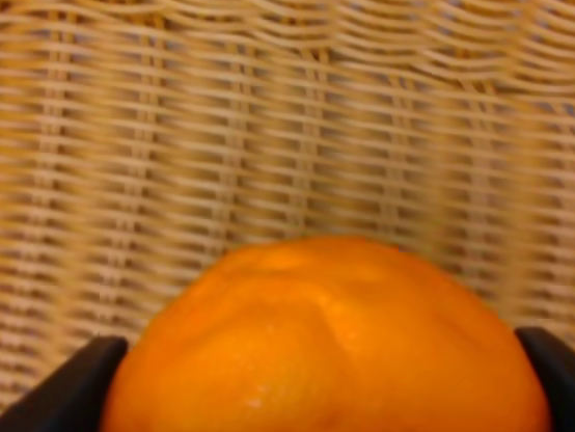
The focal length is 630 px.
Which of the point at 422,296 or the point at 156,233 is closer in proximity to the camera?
the point at 422,296

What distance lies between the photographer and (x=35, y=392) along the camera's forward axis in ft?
0.319

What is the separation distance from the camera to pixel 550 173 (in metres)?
0.179

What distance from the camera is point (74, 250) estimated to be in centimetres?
18.2

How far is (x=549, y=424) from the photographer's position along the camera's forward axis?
0.336 feet

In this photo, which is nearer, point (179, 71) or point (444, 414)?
point (444, 414)

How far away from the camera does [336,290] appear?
0.093 m

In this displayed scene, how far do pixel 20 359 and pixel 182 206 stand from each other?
63 millimetres

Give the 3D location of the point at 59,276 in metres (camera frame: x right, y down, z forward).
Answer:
(-0.064, 0.017, 0.182)

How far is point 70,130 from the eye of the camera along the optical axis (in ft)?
0.590

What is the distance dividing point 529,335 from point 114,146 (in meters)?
0.121

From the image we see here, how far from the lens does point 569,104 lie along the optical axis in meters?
0.175

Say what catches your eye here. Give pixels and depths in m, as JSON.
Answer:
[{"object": "orange", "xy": [325, 352], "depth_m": 0.086}]

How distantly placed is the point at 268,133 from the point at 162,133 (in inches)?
1.18

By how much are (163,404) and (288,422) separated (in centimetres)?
1.7

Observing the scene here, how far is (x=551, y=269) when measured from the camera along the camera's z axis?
0.598 feet

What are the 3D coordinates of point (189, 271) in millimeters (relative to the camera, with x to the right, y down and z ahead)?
(-28, 16, 184)
